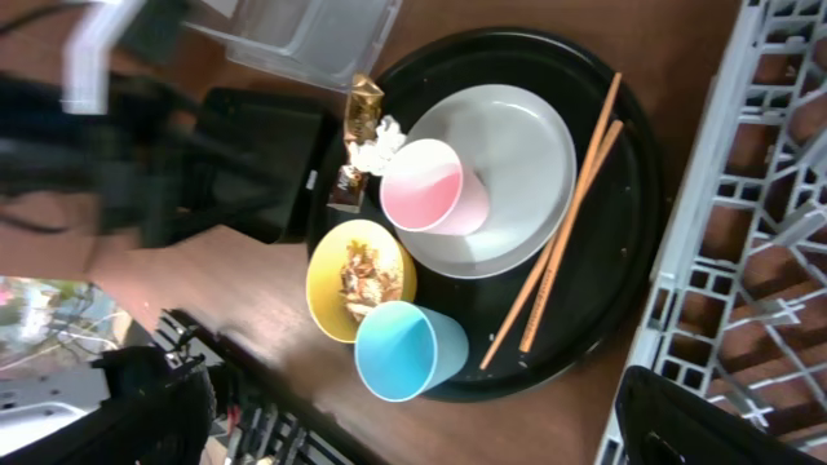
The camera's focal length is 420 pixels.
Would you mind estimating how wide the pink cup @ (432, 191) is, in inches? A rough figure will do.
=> 3in, roughly.
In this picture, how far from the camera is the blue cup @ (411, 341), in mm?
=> It's 386mm away.
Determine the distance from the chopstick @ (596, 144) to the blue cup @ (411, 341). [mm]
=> roughly 234mm
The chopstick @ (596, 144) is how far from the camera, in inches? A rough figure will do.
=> Maybe 13in.
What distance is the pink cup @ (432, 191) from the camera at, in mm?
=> Looks like 371mm.
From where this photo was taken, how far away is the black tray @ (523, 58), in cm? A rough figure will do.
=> About 41cm from the camera.
